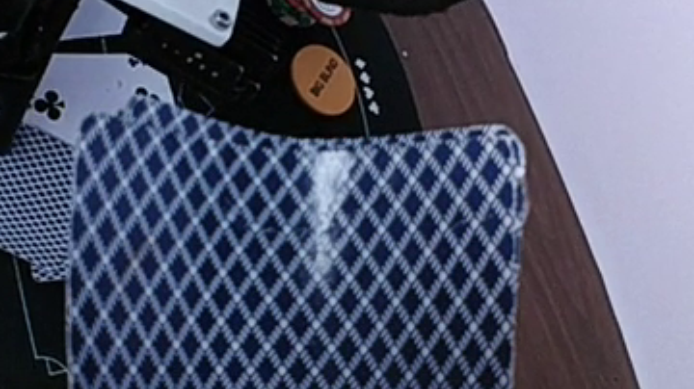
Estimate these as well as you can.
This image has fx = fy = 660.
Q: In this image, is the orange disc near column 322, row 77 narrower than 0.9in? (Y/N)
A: N
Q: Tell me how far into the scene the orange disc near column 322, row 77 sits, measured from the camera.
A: around 0.412m
